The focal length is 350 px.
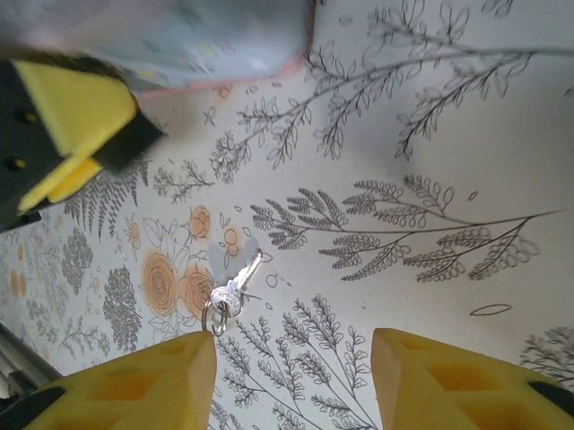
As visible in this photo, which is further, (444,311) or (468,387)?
(444,311)

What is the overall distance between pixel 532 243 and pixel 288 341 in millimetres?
98

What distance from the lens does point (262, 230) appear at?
0.516 ft

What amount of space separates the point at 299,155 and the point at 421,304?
7.2 cm

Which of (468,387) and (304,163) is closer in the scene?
(468,387)

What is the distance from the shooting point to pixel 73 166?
0.135m

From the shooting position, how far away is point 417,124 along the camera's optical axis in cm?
11.1

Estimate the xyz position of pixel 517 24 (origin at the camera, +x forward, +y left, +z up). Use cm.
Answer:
(9.3, -6.2, 5.1)

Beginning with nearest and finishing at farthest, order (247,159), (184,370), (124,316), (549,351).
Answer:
(184,370), (549,351), (247,159), (124,316)

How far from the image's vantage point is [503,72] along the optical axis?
96mm

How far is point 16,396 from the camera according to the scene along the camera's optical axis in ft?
1.405

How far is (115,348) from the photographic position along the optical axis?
0.260 meters

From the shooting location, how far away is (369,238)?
0.405 ft

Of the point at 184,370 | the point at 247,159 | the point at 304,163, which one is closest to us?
the point at 184,370

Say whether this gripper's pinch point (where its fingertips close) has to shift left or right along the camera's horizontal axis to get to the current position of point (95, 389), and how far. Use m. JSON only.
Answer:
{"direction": "left", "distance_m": 0.037}

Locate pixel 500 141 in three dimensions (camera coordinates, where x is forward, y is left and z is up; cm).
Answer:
(9.7, -5.9, 2.1)

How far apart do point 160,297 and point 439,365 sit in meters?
0.182

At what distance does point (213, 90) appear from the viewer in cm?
17.7

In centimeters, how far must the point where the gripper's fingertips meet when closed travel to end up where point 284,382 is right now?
6.8

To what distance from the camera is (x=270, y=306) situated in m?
0.155

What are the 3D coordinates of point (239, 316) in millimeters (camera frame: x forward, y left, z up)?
(168, 24, -49)

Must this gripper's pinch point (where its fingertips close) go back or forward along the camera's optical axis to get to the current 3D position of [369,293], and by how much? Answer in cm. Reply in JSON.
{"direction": "forward", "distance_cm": 3.1}

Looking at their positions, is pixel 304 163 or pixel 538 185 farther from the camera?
pixel 304 163

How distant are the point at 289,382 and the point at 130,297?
0.144m

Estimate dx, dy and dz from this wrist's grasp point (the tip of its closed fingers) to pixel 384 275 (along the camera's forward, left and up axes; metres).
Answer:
(0.027, -0.031, 0.015)

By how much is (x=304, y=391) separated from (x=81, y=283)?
24.3 centimetres

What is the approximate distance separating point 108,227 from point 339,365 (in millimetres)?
206
